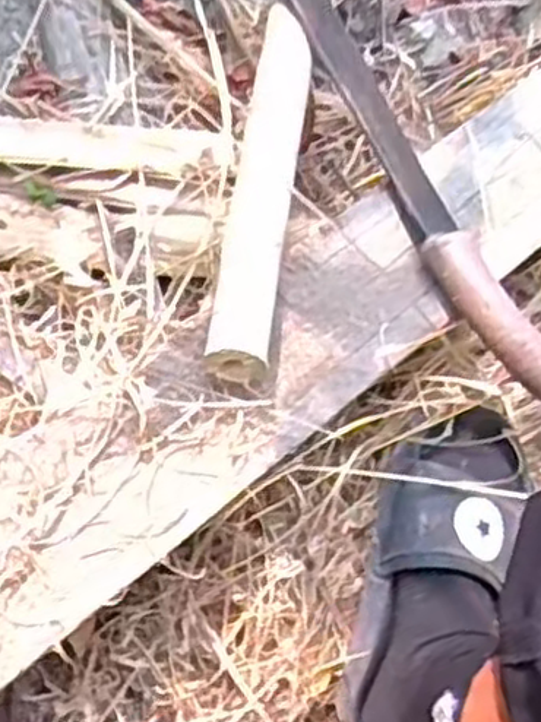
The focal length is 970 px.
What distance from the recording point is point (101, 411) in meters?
0.574

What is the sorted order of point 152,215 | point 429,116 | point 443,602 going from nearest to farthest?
point 443,602 < point 152,215 < point 429,116

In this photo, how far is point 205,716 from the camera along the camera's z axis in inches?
26.61

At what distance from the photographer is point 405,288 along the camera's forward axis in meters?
0.654

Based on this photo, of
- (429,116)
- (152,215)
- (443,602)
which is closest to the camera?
(443,602)

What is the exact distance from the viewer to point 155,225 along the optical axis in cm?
73.8

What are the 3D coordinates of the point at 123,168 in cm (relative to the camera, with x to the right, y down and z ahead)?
(-11.3, -14.5, 75.7)

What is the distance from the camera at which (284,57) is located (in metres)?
0.696

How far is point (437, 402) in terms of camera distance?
2.201 ft

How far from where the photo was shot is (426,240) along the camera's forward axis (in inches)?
25.72

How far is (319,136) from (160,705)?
45.3 centimetres

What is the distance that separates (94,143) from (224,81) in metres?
0.115

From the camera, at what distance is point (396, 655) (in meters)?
0.644

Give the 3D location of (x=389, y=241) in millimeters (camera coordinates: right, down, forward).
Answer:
(78, -77, 667)

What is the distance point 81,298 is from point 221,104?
0.193m

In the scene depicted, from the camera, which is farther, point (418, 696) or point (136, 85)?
point (136, 85)

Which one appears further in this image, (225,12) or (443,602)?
(225,12)

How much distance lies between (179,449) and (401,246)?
20.5 cm

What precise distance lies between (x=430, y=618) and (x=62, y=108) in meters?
0.476

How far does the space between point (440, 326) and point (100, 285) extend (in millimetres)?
251

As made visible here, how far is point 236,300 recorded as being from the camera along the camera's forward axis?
23.39 inches

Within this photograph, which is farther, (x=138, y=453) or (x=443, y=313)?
(x=443, y=313)

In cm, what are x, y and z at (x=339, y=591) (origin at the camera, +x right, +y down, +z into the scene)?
(5.0, 16.5, 69.1)
